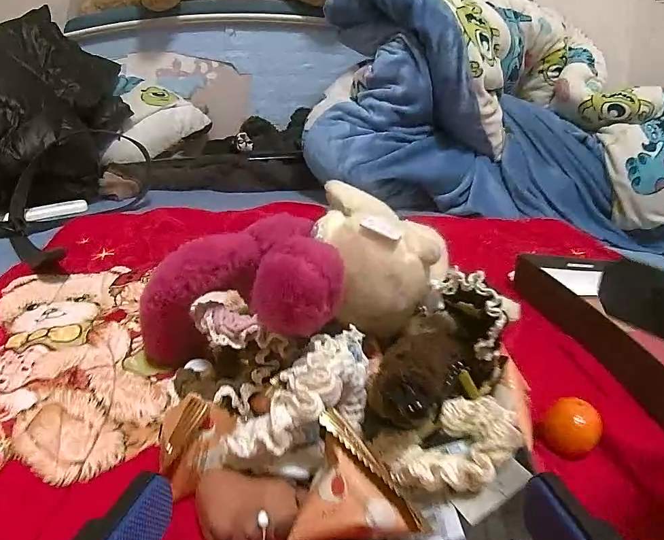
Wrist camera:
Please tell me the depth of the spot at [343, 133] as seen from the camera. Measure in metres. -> That's 0.778 metres.
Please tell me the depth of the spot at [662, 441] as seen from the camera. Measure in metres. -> That's 0.208 metres.
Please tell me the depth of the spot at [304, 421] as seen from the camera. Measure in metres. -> That's 0.139 metres.
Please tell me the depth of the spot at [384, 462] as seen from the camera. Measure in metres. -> That's 0.157 metres.
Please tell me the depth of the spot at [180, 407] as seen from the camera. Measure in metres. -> That's 0.151 metres.
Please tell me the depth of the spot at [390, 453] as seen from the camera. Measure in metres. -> That's 0.162 metres.
